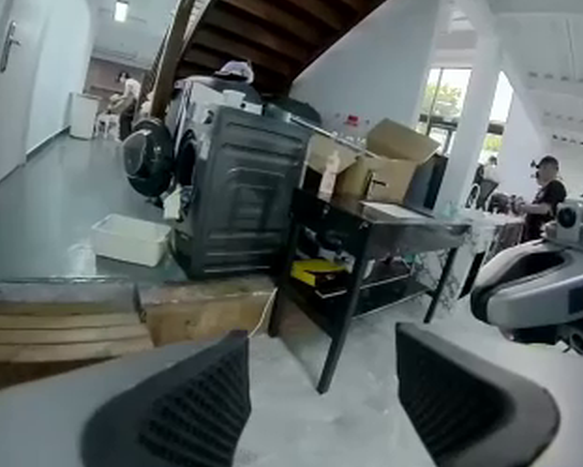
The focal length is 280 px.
**Question:** Which of the white basket or point (102, 122) is the shorter distance from the camera?
**Answer:** the white basket

